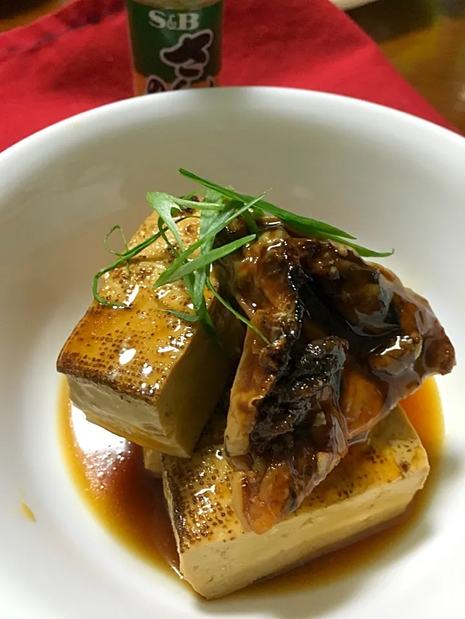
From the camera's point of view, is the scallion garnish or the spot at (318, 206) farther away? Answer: The spot at (318, 206), it's more distant.
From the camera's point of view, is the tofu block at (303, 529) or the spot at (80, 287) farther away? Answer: The spot at (80, 287), it's more distant.
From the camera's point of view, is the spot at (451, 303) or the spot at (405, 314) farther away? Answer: The spot at (451, 303), it's more distant.
